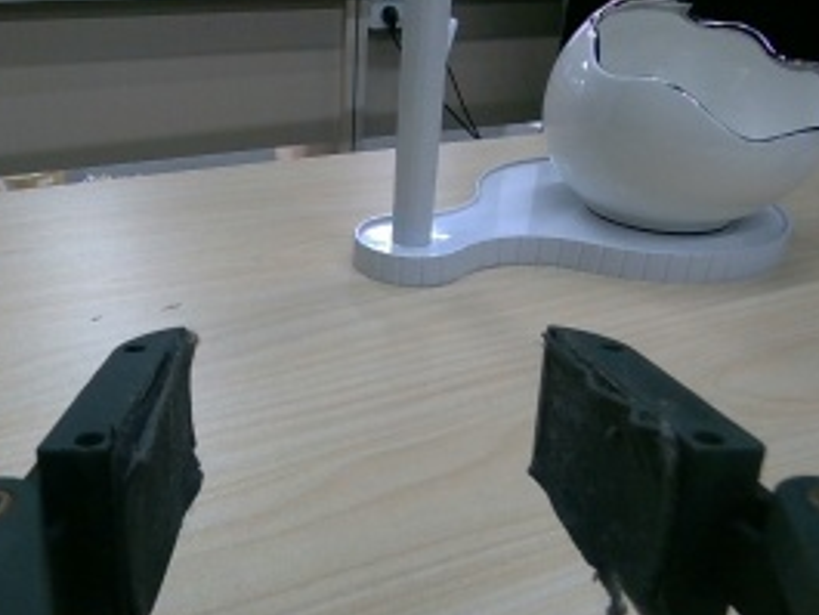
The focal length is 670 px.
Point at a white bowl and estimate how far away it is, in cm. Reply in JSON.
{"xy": [690, 118], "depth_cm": 29.6}
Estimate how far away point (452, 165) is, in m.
0.500
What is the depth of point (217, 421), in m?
0.236
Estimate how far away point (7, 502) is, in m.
0.068
